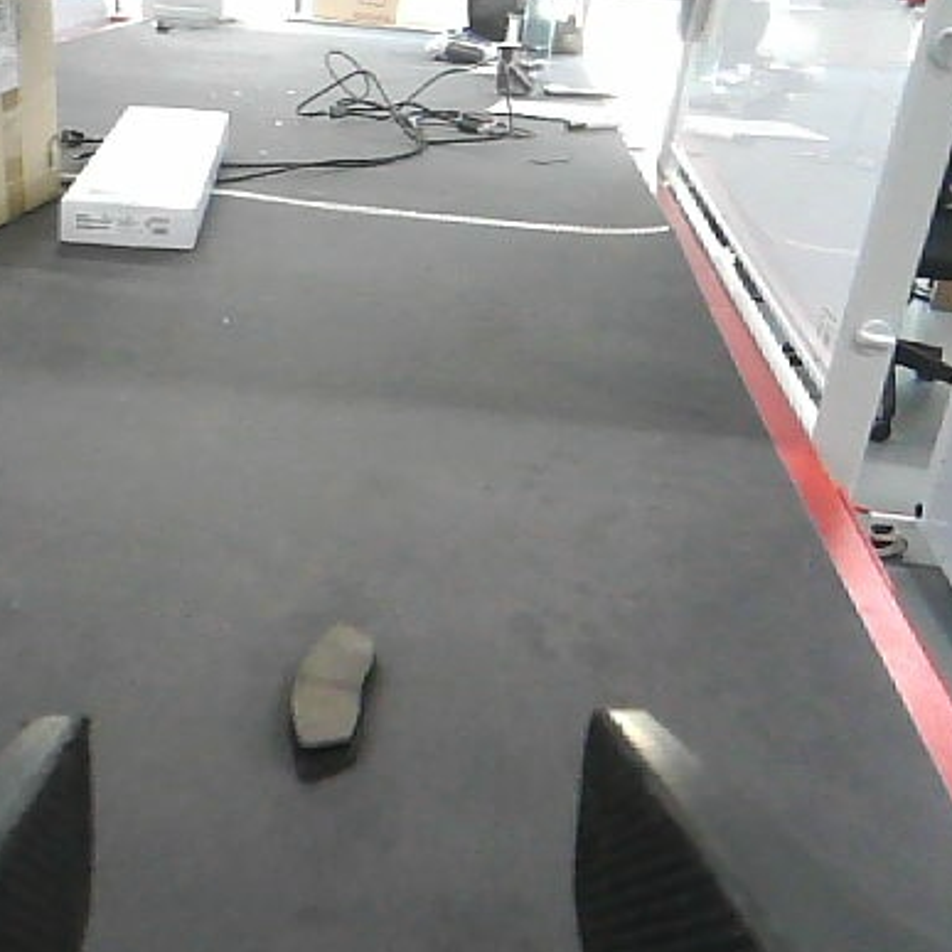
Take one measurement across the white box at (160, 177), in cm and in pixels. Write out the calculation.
True size ≈ 14.3 cm
Opposite edges: (83, 172), (213, 182)
Size in the image = √((213 − 83)² + (182 − 172)²) = 130 px
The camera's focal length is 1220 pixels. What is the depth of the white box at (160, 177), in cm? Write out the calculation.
Depth = focal length × true size ÷ size in the image = 1220 × 14.3 ÷ 130 = 134.2 cm
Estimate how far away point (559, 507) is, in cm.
78.1
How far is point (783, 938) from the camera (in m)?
0.079
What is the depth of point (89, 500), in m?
0.748
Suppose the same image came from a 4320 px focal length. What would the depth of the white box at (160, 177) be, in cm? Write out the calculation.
Depth = focal length × true size ÷ size in the image = 4320 × 14.3 ÷ 130 = 475.2 cm
